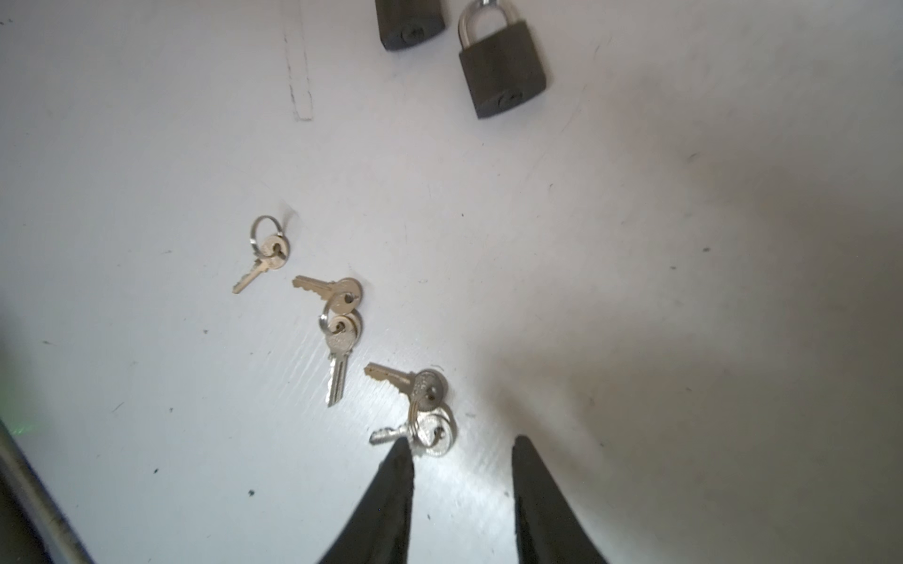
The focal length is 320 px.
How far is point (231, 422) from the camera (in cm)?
16.3
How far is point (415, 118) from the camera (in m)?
0.156
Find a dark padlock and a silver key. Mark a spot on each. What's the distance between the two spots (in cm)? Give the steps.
Dark padlock: at (500, 63), depth ≈ 13.6 cm
Silver key: at (343, 335), depth ≈ 15.0 cm
Gap across the image ≈ 13.4 cm
Depth gap = 15.0 - 13.6 = 1.4 cm
Straight-line distance = sqrt(gap across the image^2 + depth gap^2) = sqrt(13.4^2 + 1.4^2) = 13.5 cm
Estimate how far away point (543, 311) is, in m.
0.133
